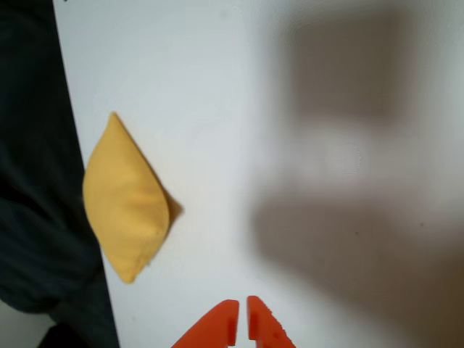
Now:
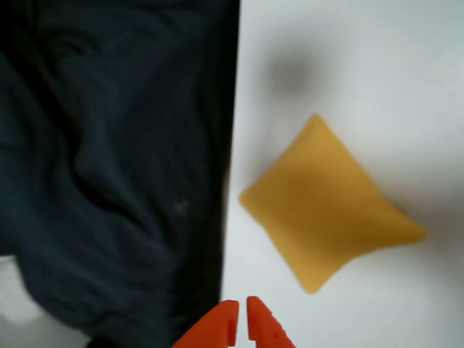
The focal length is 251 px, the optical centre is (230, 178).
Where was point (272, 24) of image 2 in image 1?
[69, 18]
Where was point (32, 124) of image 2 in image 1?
out of view
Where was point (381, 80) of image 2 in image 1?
[149, 77]
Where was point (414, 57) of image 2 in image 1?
[167, 50]
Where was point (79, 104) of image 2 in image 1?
out of view
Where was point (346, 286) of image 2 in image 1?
[176, 304]
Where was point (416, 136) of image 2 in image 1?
[188, 141]
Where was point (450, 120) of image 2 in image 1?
[209, 123]
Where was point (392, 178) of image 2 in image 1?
[181, 188]
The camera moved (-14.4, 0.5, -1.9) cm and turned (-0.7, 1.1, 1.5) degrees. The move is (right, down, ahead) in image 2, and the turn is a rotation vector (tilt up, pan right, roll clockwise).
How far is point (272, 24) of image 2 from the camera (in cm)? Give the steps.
In image 1: (69, 18)
Lens distortion: small
Without the rotation = (69, 18) rotated by (0.7, -1.1, -1.5) degrees = (57, 16)
Shift in x = 57 - 272 = -215 px
Pixels from centre = 57 - 230 = -173 px
Depth = (focal length × move right - pixels from centre × move ahead) / shift = (251 × (-14.4) - (-173) × (-1.9)) / (-215) = (-3614.4 - 328.7) / (-215) = -3943.1 / (-215) = 18.3 cm
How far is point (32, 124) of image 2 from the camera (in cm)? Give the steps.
In image 1: out of view, so can't triangulate
Depth by eye ≈ 37.8 cm
